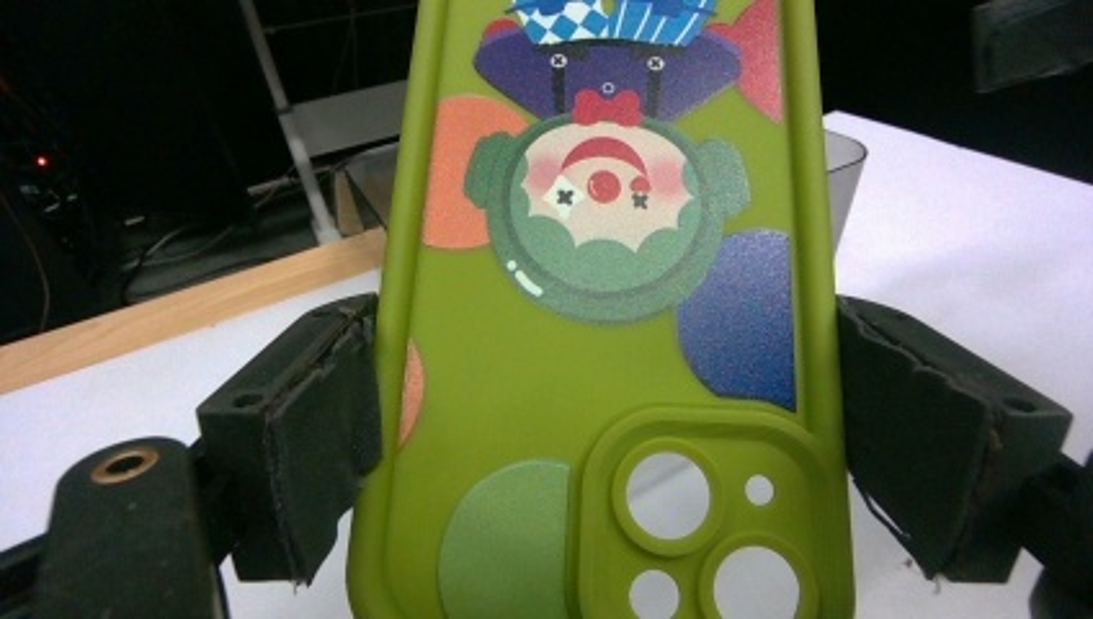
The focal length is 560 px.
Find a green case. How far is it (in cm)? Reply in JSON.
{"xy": [609, 478], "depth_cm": 8.1}
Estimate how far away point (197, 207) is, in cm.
157.5
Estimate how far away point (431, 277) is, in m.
0.088
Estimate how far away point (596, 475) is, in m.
0.079
